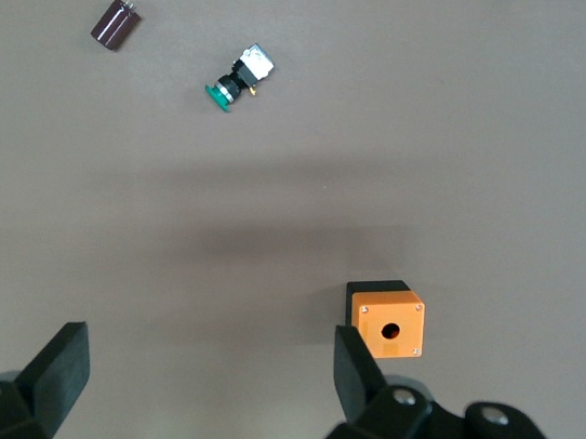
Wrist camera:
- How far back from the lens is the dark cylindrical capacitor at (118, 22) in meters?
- 0.461 meters
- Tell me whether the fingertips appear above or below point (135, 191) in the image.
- below
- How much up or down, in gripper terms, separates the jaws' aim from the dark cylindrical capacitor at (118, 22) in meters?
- 0.200 meters up
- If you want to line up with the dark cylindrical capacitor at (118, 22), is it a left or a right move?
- left
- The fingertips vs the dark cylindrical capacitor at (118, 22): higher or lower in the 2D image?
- lower
